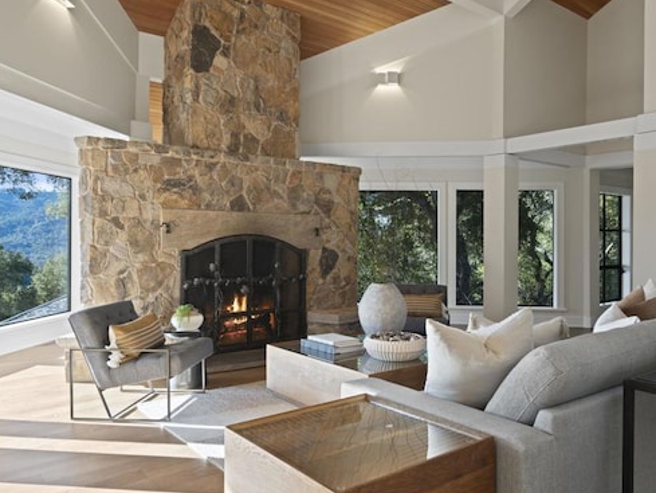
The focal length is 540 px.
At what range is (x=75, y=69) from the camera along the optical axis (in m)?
5.01

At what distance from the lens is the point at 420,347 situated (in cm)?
359

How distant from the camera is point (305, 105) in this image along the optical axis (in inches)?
285

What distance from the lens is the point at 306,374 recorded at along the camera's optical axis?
3777mm

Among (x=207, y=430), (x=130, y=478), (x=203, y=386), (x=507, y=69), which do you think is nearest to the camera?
(x=130, y=478)

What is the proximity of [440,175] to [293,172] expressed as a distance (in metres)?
2.97

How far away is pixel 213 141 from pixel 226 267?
134 centimetres

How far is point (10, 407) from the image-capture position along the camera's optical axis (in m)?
4.16

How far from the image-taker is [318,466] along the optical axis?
1.59 m

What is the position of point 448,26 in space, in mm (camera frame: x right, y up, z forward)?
(1499, 2722, 6747)

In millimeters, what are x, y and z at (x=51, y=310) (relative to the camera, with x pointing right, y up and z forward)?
(-3531, -828, 7134)

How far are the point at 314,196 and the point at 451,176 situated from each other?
2.83 meters

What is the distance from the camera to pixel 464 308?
8.30m

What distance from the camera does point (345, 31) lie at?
6796 millimetres

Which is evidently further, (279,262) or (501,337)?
(279,262)

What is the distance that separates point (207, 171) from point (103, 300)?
1607mm

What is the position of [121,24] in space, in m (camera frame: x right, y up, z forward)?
(-2.20, 2.37, 5.99)

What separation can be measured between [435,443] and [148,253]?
13.7 feet

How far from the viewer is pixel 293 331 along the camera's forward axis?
6.24 meters

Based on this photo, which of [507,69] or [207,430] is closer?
[207,430]

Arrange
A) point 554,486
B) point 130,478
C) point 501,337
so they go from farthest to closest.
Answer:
point 130,478 → point 501,337 → point 554,486

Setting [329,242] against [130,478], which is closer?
[130,478]

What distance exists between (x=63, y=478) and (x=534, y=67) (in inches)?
263
